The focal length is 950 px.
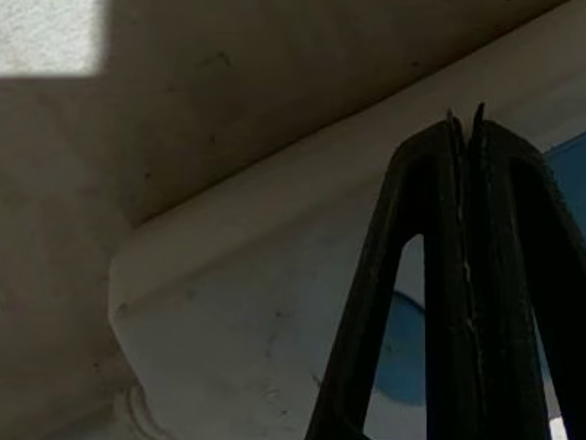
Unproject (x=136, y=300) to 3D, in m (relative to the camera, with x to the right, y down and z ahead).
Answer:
(-0.023, 0.012, 0.143)

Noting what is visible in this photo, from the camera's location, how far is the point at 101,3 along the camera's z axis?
0.140 metres

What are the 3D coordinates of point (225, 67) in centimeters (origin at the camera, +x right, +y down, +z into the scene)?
(-1.0, -2.3, 14.5)

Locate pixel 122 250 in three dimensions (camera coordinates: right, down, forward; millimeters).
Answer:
(-27, 5, 155)

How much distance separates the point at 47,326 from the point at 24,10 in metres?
0.054

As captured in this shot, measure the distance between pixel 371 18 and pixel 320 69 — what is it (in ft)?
0.036

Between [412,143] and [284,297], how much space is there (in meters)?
0.030

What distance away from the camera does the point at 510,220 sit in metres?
0.104

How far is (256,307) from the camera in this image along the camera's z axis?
141mm

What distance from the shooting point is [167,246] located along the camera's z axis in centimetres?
14.8

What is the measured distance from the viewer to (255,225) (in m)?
0.140

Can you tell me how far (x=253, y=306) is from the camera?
0.141 metres

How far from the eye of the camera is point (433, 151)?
12.1 centimetres

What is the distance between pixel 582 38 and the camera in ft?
0.427

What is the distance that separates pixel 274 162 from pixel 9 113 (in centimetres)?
4.1

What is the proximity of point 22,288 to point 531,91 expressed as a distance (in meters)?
0.089

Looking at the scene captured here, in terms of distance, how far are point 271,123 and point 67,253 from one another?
0.040 m

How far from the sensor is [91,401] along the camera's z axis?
0.171 m
